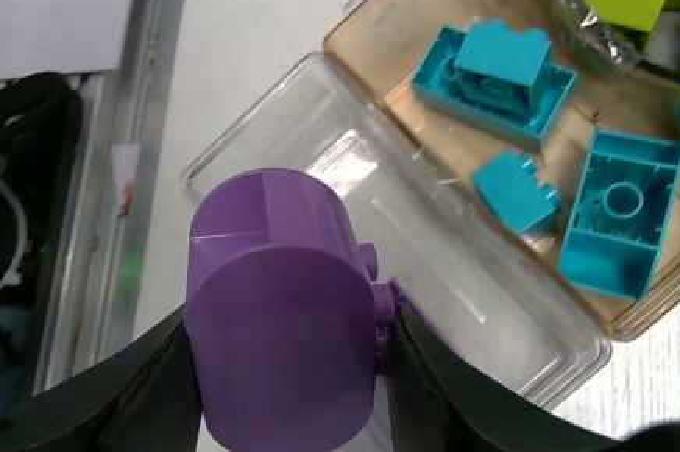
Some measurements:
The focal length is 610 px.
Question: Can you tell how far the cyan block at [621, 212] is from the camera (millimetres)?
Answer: ~225 mm

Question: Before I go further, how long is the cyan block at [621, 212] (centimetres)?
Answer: ~6 cm

